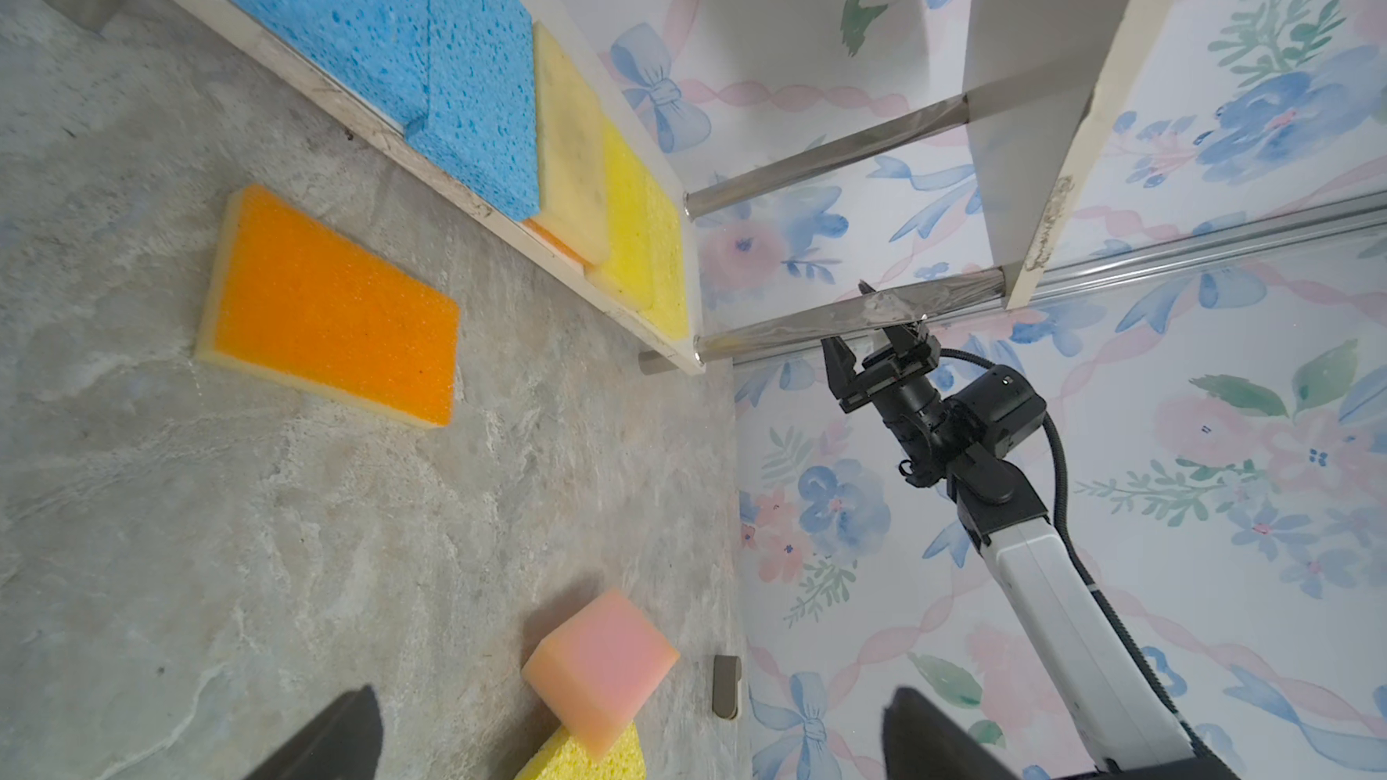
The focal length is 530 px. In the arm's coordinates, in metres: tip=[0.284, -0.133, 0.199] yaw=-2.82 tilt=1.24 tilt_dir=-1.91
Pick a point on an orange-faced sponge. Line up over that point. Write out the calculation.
Orange-faced sponge: pixel (321, 320)
Where the gripper would land: (135, 687)
Error right in the image ≈ 0.021 m
Error up in the image ≈ 0.138 m
Image right, in the arm's axes = (cos(yaw), sin(yaw)) = (cos(-2.82), sin(-2.82)) = (-0.949, -0.316)
Image up, in the arm's axes = (-sin(yaw), cos(yaw)) = (0.316, -0.949)
Move = error right × image right + error up × image up = 0.021 × (-0.949, -0.316) + 0.138 × (0.316, -0.949) = (0.024, -0.138) m
Target = tip + move = (0.284, -0.133) + (0.024, -0.138) = (0.308, -0.271) m
Distance to move = √(0.024² + (-0.138)²) = 0.140 m
Lined up before the move (within 0.02 m)? 0.140 ≥ 0.02, so no
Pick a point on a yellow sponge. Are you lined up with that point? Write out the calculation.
Yellow sponge: pixel (572, 160)
Where the gripper would land: (135, 687)
Error right in the image ≈ 0.103 m
Error up in the image ≈ 0.266 m
Image right, in the arm's axes = (cos(yaw), sin(yaw)) = (cos(-2.82), sin(-2.82)) = (-0.949, -0.316)
Image up, in the arm's axes = (-sin(yaw), cos(yaw)) = (0.316, -0.949)
Move = error right × image right + error up × image up = 0.103 × (-0.949, -0.316) + 0.266 × (0.316, -0.949) = (-0.014, -0.285) m
Target = tip + move = (0.284, -0.133) + (-0.014, -0.285) = (0.270, -0.418) m
Distance to move = √((-0.014)² + (-0.285)²) = 0.285 m
Lined up (within 0.02 m)? 0.285 ≥ 0.02, so no
